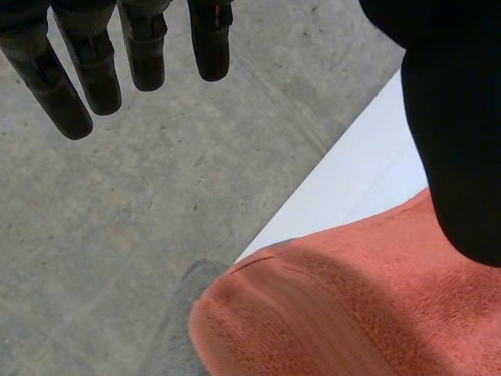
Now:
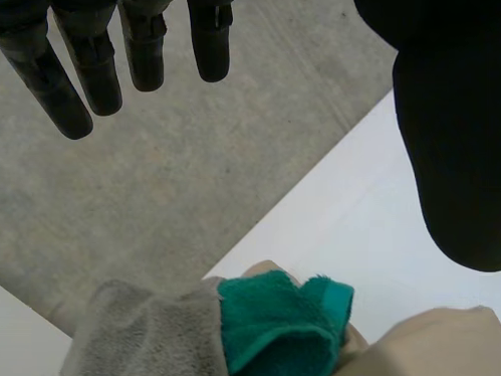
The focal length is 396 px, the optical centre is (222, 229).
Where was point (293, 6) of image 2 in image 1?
[250, 29]
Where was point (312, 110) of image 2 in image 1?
[283, 134]
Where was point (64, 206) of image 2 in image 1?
[13, 262]
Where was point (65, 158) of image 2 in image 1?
[10, 208]
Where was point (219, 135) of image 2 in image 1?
[182, 169]
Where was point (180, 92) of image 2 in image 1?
[134, 128]
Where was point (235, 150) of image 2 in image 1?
[202, 184]
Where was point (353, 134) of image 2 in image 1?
[330, 156]
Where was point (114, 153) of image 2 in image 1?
[66, 198]
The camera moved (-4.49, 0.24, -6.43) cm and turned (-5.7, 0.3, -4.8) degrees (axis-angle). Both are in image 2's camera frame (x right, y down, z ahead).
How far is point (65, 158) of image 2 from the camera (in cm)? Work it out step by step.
Same point in image 1: (10, 208)
Lens distortion: small
With the camera's turn undone = (10, 208) rotated by (5.7, -0.3, 4.8) degrees = (9, 150)
Parallax in x = 9 - 65 = -56 px
Pixels from centre = 9 - 222 = -213 px
Depth = (focal length * move right - pixels from centre * move ahead) / parallax = (396 * (-4.49) - (-213) * (-6.43)) / (-56) = (-1778.04 - 1369.59) / (-56) = -3147.63 / (-56) = 56.2 cm
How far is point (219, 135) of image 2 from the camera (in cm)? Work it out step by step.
Same point in image 1: (182, 169)
Lens distortion: small
With the camera's turn undone = (182, 169) rotated by (5.7, -0.3, 4.8) degrees = (186, 125)
Parallax in x = 186 - 219 = -33 px
Pixels from centre = 186 - 222 = -36 px
Depth = (focal length * move right - pixels from centre * move ahead) / parallax = (396 * (-4.49) - (-36) * (-6.43)) / (-33) = (-1778.04 - 231.48) / (-33) = -2009.52 / (-33) = 60.9 cm
